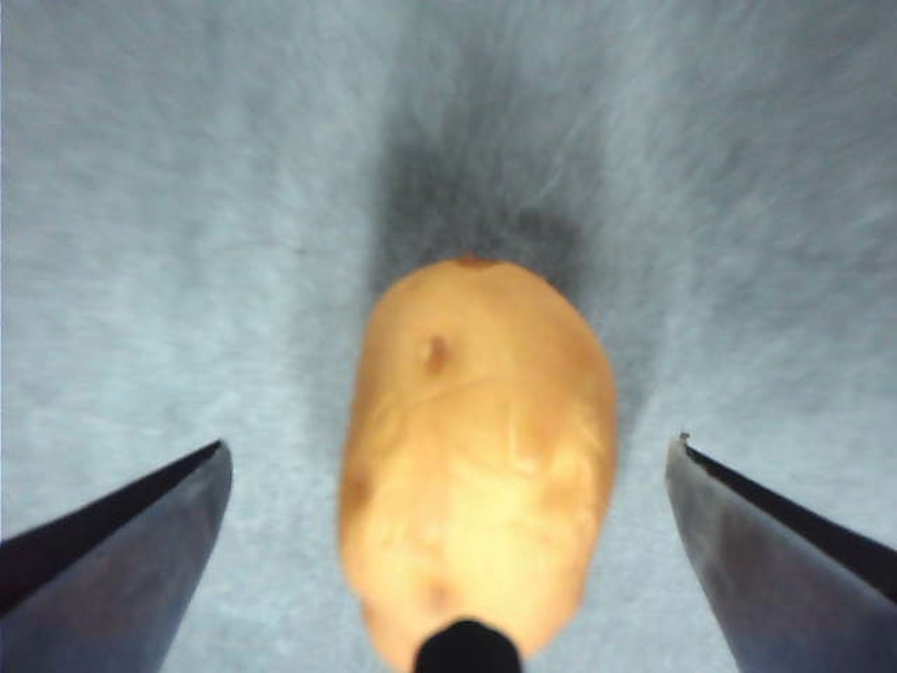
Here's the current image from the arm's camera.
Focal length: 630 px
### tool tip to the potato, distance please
about 2.4 cm

